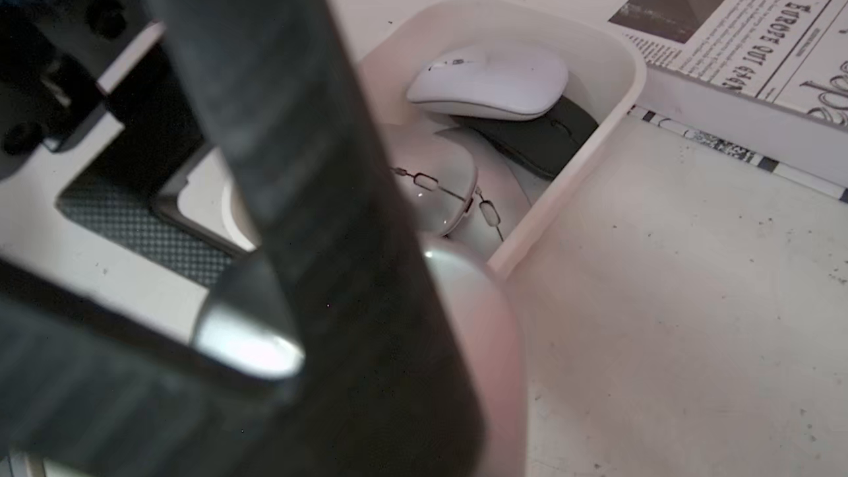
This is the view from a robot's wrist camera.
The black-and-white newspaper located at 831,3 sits 29 cm from the camera.
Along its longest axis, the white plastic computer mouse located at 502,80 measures 10 cm.
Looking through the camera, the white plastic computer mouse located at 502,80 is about 30 cm away.
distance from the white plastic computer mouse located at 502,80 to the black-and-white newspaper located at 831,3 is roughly 22 cm
